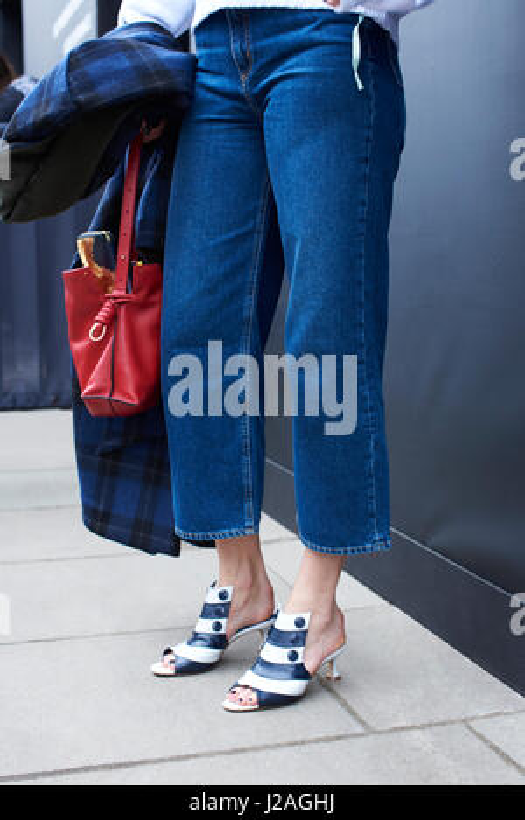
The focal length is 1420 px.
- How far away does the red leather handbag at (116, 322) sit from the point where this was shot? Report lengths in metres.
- 2.21 metres.
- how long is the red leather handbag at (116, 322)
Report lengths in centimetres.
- 44 centimetres.
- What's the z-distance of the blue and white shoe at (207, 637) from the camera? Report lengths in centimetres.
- 227 centimetres.
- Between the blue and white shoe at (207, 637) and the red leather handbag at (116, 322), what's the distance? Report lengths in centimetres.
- 52 centimetres.
